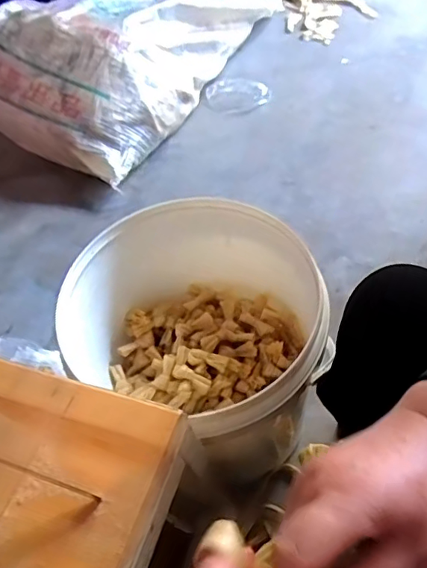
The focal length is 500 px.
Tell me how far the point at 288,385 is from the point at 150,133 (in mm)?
873

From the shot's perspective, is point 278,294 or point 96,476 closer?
point 96,476

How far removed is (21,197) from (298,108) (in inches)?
27.43

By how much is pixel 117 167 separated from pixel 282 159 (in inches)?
14.54

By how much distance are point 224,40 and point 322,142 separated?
1.408ft

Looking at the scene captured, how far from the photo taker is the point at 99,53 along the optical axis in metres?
1.195

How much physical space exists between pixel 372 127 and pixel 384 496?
120.8cm

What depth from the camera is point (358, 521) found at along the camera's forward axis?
8.23 inches

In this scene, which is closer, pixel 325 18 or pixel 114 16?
pixel 114 16

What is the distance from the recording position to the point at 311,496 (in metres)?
0.227

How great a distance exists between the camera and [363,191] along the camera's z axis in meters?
1.135

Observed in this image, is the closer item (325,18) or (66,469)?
(66,469)

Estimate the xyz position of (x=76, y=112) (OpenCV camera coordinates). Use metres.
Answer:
(-0.266, -0.346, 1.177)

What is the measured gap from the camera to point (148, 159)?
1.277 metres

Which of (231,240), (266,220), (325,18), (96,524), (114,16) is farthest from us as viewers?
(325,18)

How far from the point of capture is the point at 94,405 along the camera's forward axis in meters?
0.375

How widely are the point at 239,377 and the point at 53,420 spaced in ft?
1.108

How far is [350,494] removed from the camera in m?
0.216

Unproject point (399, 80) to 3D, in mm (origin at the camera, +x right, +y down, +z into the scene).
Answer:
(510, -539, 1347)

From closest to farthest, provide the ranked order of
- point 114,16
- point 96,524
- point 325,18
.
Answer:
point 96,524, point 114,16, point 325,18

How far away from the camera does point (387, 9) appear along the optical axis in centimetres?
156.2

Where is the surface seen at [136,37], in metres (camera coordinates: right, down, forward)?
(-0.146, -0.526, 1.221)

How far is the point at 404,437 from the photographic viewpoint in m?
0.242
